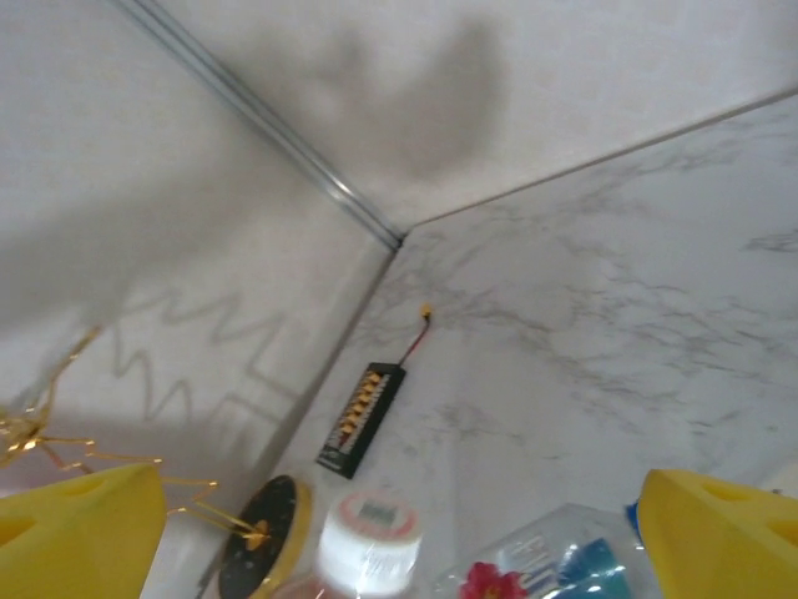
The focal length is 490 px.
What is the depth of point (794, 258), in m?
0.331
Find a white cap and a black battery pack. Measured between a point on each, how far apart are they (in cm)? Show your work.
White cap: at (369, 542), depth ≈ 13.7 cm
Black battery pack: at (355, 427), depth ≈ 57.7 cm
Difference across the image ≈ 8.9 cm
Depth difference = 57.7 - 13.7 = 44.0 cm
Total distance = sqrt(difference across the image^2 + depth difference^2) = sqrt(8.9^2 + 44.0^2) = 44.9 cm
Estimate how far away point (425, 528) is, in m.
0.428
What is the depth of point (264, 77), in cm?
73.3
